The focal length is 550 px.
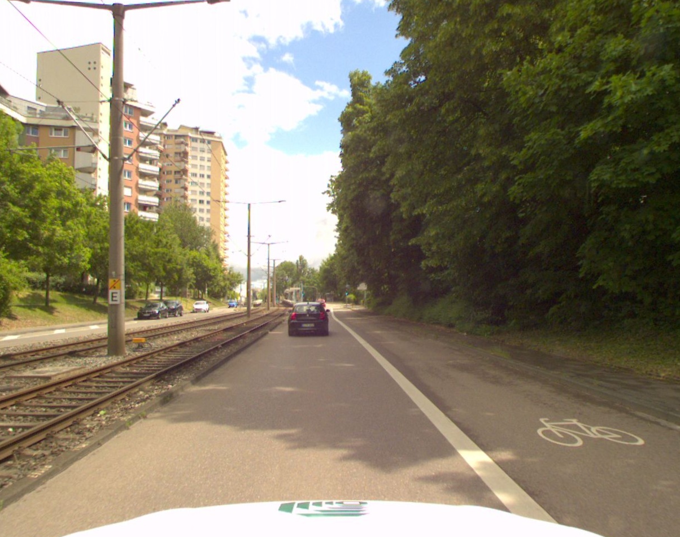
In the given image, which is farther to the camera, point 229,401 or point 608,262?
point 608,262

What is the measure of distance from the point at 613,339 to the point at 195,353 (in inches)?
447

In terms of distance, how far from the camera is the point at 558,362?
1171 cm

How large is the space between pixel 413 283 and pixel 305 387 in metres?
26.7

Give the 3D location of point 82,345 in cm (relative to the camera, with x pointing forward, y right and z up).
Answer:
(1848, -896, -268)

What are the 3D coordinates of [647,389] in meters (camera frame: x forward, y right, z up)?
(8.27, 4.54, -1.80)

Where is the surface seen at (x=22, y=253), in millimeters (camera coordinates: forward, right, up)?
(30708, -18298, 789)

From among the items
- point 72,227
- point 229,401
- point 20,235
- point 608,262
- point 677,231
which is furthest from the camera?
point 72,227

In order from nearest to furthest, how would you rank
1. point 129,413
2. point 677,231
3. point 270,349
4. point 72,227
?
point 129,413 → point 677,231 → point 270,349 → point 72,227

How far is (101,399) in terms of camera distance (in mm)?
7875

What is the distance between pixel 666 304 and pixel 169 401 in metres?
10.1

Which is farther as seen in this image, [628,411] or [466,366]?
[466,366]

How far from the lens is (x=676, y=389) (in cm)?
830

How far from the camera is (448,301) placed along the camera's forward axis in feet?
87.3

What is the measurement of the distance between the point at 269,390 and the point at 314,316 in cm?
1290

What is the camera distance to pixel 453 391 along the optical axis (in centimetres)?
882

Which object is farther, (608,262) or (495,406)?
(608,262)

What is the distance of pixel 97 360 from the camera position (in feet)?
45.0

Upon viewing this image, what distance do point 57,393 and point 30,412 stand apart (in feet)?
5.74

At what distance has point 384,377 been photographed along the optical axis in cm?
1050

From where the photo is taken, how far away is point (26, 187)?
3020 centimetres

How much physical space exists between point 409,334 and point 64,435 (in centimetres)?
1773

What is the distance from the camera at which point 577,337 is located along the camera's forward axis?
15076 mm
